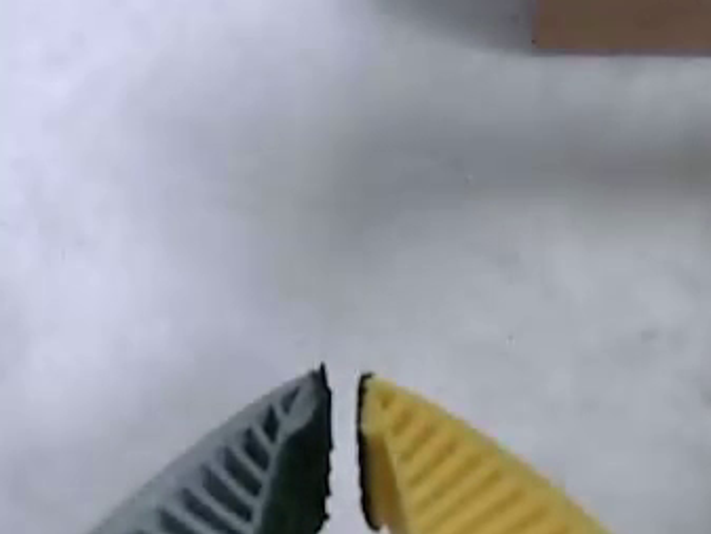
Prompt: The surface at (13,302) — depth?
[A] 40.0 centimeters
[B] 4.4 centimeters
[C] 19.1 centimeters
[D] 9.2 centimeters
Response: [C]

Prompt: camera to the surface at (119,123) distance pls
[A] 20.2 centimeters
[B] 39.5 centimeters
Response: [A]

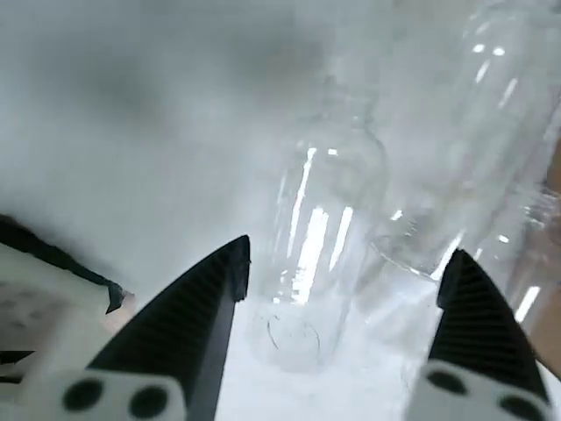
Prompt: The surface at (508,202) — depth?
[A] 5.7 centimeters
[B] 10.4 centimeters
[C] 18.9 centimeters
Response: [C]

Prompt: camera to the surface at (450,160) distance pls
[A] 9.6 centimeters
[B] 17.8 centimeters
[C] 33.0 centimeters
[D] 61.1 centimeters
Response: [B]

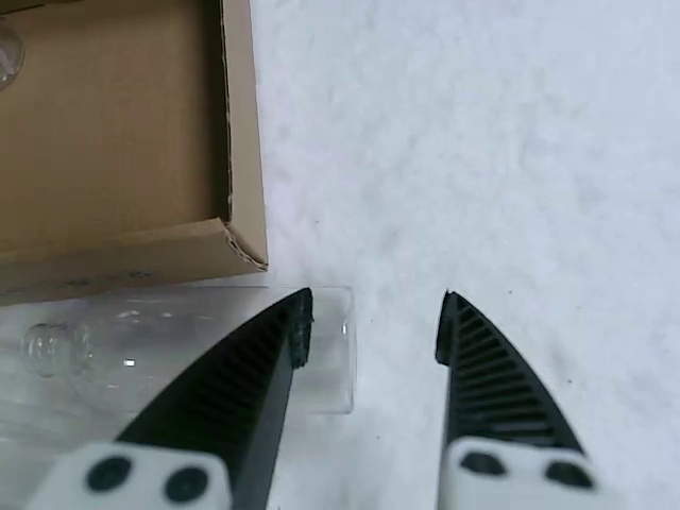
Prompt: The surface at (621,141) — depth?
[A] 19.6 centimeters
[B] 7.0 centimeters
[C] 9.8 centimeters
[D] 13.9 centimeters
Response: [A]

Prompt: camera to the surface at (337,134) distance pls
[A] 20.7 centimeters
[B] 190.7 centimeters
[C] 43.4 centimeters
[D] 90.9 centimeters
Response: [A]

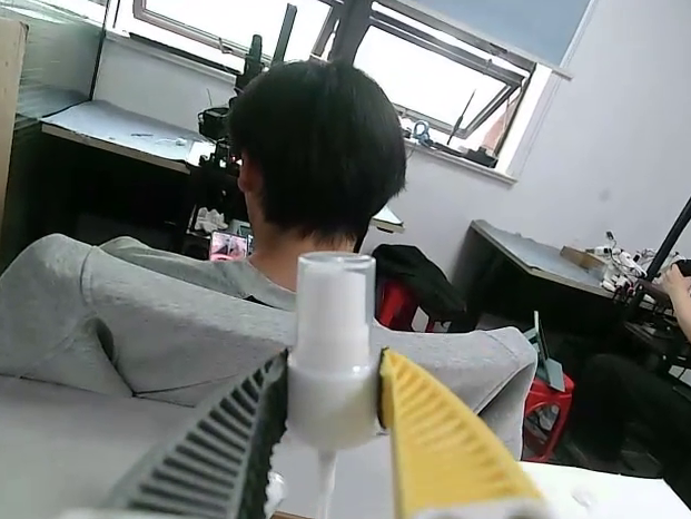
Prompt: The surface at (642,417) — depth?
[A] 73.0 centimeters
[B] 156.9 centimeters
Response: [B]

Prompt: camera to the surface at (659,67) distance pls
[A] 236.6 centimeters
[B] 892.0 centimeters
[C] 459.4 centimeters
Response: [A]

